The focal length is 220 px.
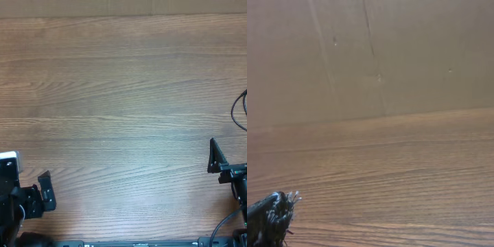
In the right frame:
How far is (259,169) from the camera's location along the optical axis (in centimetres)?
54.0

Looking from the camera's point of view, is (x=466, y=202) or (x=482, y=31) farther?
(x=482, y=31)

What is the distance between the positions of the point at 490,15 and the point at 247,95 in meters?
0.739

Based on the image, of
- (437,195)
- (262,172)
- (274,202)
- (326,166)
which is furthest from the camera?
(262,172)

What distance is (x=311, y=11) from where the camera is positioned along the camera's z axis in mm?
595

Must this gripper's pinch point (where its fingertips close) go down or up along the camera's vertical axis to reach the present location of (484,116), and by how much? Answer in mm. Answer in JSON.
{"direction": "up", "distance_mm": 53}

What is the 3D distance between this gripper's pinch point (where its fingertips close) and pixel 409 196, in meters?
0.270

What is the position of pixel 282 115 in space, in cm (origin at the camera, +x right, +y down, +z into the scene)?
(-27.9, -2.6, 76.5)

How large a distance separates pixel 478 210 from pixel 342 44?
0.512m

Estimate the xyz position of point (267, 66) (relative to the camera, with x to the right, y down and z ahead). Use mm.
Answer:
(-298, -168, 700)

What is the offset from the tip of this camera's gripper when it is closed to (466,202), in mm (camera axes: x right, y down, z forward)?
(125, 81, 212)

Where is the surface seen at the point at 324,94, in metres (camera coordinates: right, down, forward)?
(-0.134, -0.087, 0.690)

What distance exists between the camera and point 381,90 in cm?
63.5

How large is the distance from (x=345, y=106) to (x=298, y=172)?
0.851 feet

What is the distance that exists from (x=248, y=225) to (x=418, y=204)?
0.956ft

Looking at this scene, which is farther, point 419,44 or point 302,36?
point 302,36

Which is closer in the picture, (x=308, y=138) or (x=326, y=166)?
(x=326, y=166)

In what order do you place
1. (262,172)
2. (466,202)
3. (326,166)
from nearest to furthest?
(466,202), (326,166), (262,172)

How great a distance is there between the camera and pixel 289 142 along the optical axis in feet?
2.104

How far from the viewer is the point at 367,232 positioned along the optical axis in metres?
0.309

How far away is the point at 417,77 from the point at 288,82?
15.17 inches

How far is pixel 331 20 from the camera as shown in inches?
23.20

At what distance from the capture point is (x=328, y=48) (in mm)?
625

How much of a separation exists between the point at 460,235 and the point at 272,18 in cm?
66.8

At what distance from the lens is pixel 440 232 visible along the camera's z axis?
0.276 m

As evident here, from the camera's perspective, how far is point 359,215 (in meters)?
0.341

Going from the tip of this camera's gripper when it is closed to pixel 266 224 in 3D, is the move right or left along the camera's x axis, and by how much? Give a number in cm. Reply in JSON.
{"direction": "left", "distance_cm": 5.0}
